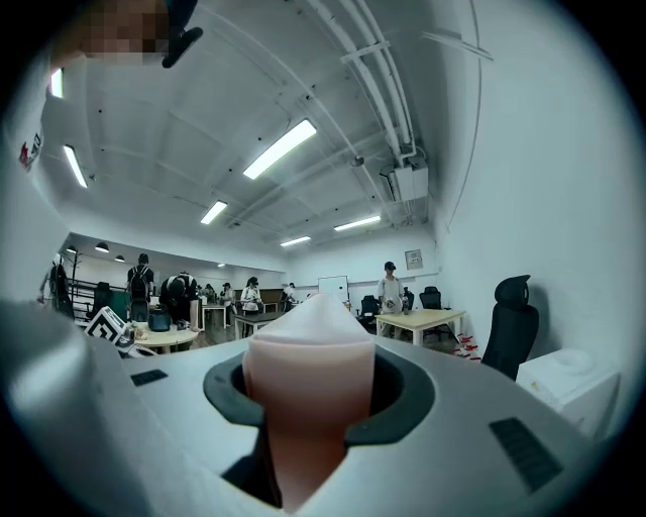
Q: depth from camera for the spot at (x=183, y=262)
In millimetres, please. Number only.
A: 4728
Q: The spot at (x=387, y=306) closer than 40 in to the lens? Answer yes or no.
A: No
